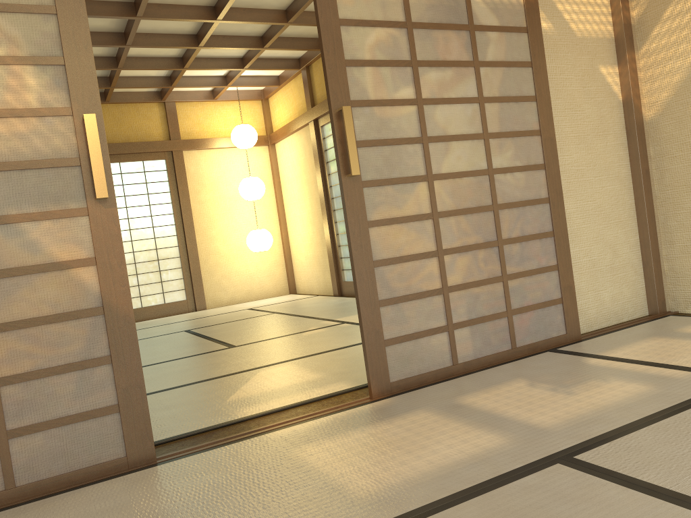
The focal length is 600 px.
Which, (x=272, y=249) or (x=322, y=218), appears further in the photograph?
(x=272, y=249)

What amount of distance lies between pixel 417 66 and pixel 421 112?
219 mm

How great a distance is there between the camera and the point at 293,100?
8028 mm

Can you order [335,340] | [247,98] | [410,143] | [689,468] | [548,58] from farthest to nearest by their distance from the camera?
[247,98], [335,340], [548,58], [410,143], [689,468]

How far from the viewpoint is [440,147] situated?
2874 millimetres

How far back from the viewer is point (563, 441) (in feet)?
6.11

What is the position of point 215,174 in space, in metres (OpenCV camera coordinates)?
(-1.84, -1.20, 8.48)

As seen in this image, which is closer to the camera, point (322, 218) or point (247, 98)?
point (322, 218)

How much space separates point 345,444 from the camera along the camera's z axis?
211 cm

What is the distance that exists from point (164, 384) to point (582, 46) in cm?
318

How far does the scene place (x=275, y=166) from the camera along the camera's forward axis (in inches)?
347

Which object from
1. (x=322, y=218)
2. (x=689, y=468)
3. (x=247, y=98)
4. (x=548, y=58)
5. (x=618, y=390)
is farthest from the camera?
(x=247, y=98)

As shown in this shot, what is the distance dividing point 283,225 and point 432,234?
6.15 meters

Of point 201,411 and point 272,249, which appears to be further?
point 272,249

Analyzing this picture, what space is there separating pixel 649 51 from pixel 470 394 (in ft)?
7.98

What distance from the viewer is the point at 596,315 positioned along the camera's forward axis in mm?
3465

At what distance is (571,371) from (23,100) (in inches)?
95.1

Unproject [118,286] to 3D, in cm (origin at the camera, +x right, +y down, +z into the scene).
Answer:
(-83, 10, 219)

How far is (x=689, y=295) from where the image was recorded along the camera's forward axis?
11.6 ft

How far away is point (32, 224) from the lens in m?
2.07

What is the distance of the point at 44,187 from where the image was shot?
6.87 feet

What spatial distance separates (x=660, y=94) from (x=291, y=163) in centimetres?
554

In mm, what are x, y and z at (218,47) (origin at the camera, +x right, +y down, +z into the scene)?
(-1340, -2240, 6336)
